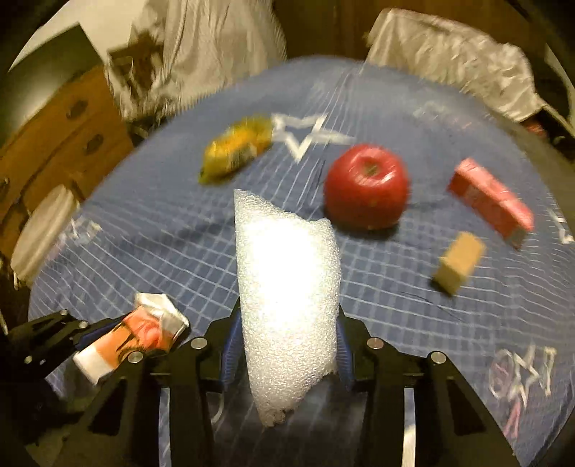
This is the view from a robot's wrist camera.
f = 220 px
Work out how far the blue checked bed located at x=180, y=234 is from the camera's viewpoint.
About 20.9 cm from the camera.
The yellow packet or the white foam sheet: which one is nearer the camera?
The white foam sheet is nearer.
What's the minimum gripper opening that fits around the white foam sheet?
Roughly 4.9 cm.
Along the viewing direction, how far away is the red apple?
That's 16.9 cm.
